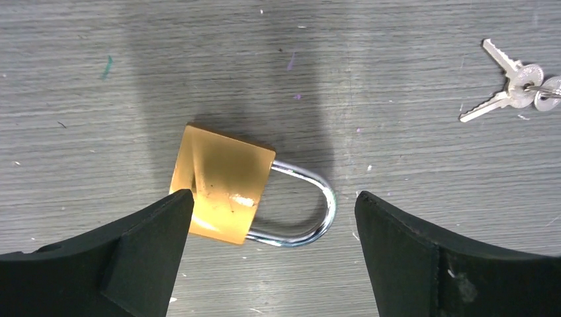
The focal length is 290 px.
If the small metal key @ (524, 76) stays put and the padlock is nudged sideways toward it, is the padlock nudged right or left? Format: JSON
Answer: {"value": "right"}
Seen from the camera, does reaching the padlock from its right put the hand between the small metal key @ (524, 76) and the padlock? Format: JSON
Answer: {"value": "yes"}
